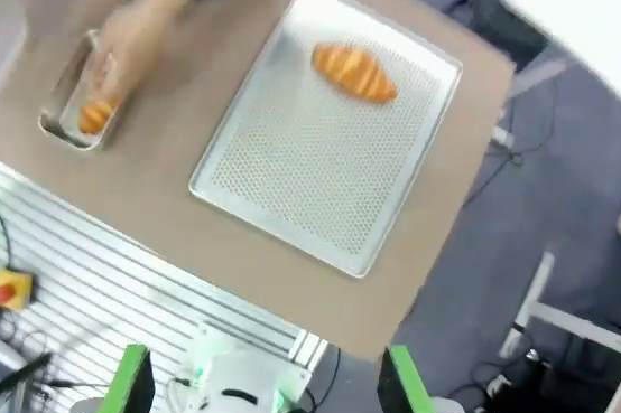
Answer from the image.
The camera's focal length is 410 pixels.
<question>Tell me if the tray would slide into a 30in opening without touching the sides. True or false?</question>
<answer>True</answer>
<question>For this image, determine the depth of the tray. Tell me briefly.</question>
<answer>The tray appears at a camera distance of 24.3in.</answer>
